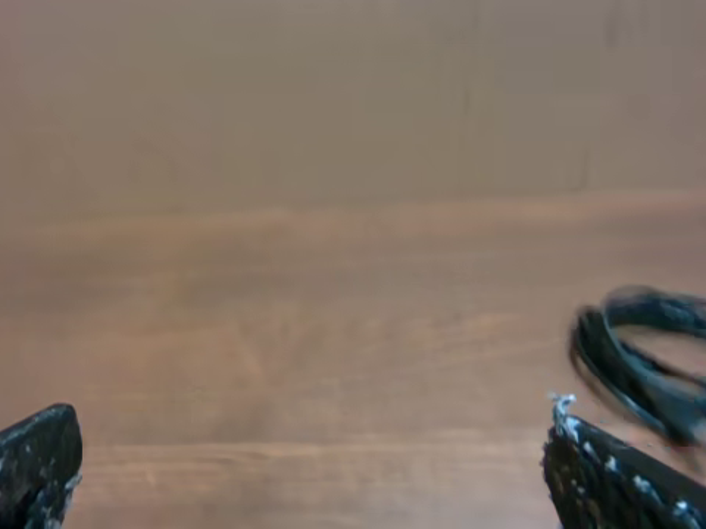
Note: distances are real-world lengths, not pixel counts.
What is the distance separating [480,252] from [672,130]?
317mm

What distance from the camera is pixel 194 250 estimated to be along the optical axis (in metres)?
0.529

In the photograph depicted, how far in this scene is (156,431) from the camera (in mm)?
309

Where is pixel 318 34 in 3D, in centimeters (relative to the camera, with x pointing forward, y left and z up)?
(53.1, 3.9, 25.7)

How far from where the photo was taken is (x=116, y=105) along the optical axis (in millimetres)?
556

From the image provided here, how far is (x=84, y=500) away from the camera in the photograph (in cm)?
26.5

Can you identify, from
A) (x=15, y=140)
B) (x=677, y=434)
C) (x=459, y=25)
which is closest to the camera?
(x=677, y=434)

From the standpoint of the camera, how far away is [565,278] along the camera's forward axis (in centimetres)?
45.0

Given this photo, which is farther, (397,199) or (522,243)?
(397,199)

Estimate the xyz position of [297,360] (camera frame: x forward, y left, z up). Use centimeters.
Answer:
(36.5, 4.3, -7.4)

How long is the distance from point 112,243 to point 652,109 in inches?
26.21

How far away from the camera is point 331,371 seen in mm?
355

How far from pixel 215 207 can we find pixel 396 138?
250 millimetres

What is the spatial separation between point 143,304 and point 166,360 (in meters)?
0.094

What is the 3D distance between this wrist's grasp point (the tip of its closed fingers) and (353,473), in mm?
204

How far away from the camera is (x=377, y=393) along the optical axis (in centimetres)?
33.4

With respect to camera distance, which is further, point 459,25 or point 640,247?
point 459,25

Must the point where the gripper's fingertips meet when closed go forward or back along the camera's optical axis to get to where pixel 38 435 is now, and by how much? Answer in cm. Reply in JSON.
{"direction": "back", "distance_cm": 1.7}

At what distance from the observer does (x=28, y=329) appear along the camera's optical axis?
0.410 m

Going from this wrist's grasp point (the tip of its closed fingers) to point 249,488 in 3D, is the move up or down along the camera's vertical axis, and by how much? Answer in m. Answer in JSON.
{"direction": "down", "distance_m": 0.096}

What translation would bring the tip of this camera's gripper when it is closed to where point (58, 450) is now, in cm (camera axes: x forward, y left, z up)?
(-1.1, 4.7, -0.1)

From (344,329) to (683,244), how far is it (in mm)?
355

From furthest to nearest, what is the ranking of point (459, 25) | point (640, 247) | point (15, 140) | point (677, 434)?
point (15, 140) > point (459, 25) > point (640, 247) > point (677, 434)

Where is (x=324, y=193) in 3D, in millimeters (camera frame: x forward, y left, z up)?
(621, 38, 93)

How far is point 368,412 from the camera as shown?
318 millimetres

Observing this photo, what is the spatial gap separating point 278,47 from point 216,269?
0.858ft

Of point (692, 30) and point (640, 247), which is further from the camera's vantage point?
point (692, 30)
